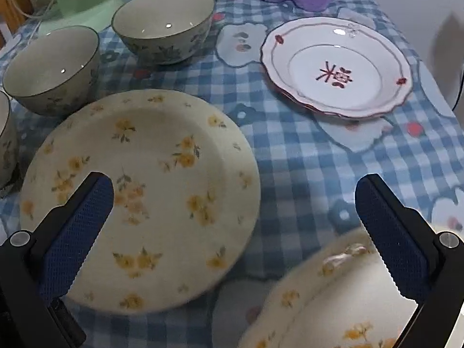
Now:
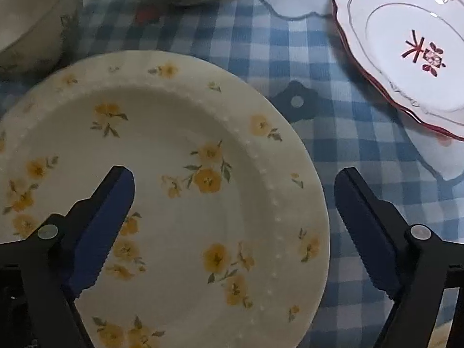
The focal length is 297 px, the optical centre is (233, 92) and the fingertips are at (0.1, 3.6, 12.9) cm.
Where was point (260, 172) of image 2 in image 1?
[215, 147]
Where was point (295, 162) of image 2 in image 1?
[235, 138]
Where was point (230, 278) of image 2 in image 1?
[202, 211]
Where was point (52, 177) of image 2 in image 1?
[85, 169]
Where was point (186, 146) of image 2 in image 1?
[172, 141]
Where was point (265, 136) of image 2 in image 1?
[216, 126]
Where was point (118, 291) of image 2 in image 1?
[130, 233]
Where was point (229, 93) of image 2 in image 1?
[196, 107]
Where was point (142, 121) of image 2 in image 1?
[145, 130]
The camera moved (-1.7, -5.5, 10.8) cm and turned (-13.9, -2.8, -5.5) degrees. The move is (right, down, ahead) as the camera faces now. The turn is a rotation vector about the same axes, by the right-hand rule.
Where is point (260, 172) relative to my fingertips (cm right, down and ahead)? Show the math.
Same point in image 1: (215, 147)
Lens distortion: small
Corrected for the turn = (215, 147) rotated by (13.9, 2.8, 5.5) degrees = (228, 73)
Disparity in y = 73 − 172 = -99 px
Pixels from centre = 73 − 92 = -19 px
Depth = (focal length × move down − pixels from centre × move ahead) ÷ disparity = (297 × (-5.5) − (-19) × 10.8) ÷ (-99) = (-1633.5 − (-205.2)) ÷ (-99) = -1428.3 ÷ (-99) = 14.4 cm
Right of the camera ≈ 1.4 cm
Down from the camera ≈ 4.0 cm
From the fingertips = (right, down, depth) − fingertips = (1.4, 4.0, 14.4) − (0.1, 3.6, 12.9) = (1.3, 0.4, 1.5) cm
Between the fingers? maybe
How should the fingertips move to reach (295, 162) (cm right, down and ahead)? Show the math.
Same point in image 1: (235, 138)
Lens distortion: small
Corrected for the turn = (235, 138) rotated by (13.9, 2.8, 5.5) degrees = (249, 66)
Disparity in y = 66 − 162 = -96 px
Pixels from centre = 66 − 92 = -26 px
Depth = (focal length × move down − pixels from centre × move ahead) ÷ disparity = (297 × (-5.5) − (-26) × 10.8) ÷ (-96) = (-1633.5 − (-280.8)) ÷ (-96) = -1352.7 ÷ (-96) = 14.1 cm
Right of the camera ≈ 3.0 cm
Down from the camera ≈ 3.5 cm
From the fingertips = (right, down, depth) − fingertips = (3.0, 3.5, 14.1) − (0.1, 3.6, 12.9) = (2.9, -0.1, 1.2) cm
Between the fingers? maybe
